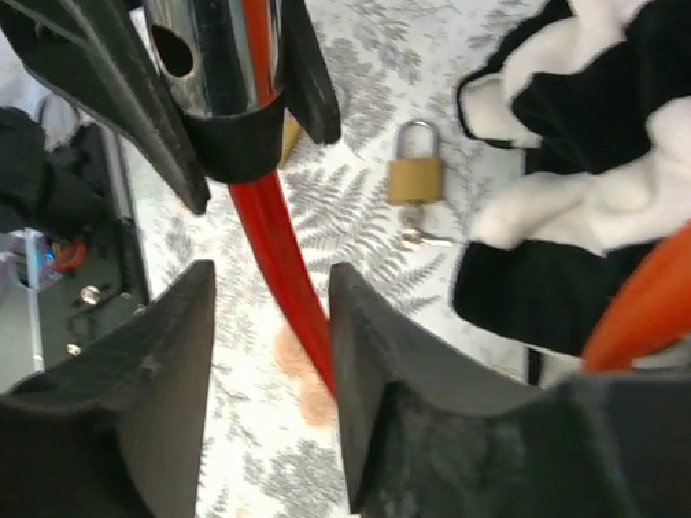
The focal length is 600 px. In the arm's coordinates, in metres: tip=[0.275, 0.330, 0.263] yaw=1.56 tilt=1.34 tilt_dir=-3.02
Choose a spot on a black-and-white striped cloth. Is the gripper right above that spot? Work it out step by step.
Black-and-white striped cloth: at (671, 70)
Spot straight below the gripper: (294, 286)
Offset right in the image ~ 0.122 m
Offset up in the image ~ 0.119 m
Image right, in the arm's axes = (cos(yaw), sin(yaw)) = (cos(1.56), sin(1.56)) = (0.011, 1.000)
Image up, in the arm's axes = (-sin(yaw), cos(yaw)) = (-1.000, 0.011)
Move = offset right * image right + offset up * image up = 0.122 * (0.011, 1.000) + 0.119 * (-1.000, 0.011) = (-0.118, 0.123) m
New position = tip + move = (0.275, 0.330) + (-0.118, 0.123) = (0.157, 0.453) m
Length of the move = sqrt((-0.118)**2 + 0.123**2) = 0.170 m
Lined up (within 0.02 m)? 0.170 >= 0.02, so no
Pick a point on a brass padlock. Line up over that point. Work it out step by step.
Brass padlock: at (413, 170)
Spot straight below the gripper: (294, 286)
Offset right in the image ~ -0.023 m, ignoring height (the point only appears right of the landing spot because of the viewpoint)
Offset up in the image ~ 0.146 m
Image right, in the arm's axes = (cos(yaw), sin(yaw)) = (cos(1.56), sin(1.56)) = (0.011, 1.000)
Image up, in the arm's axes = (-sin(yaw), cos(yaw)) = (-1.000, 0.011)
Move = offset right * image right + offset up * image up = -0.023 * (0.011, 1.000) + 0.146 * (-1.000, 0.011) = (-0.146, -0.021) m
New position = tip + move = (0.275, 0.330) + (-0.146, -0.021) = (0.129, 0.309) m
Length of the move = sqrt((-0.146)**2 + (-0.021)**2) = 0.148 m
Lined up already (within 0.02 m)? 0.148 >= 0.02, so no
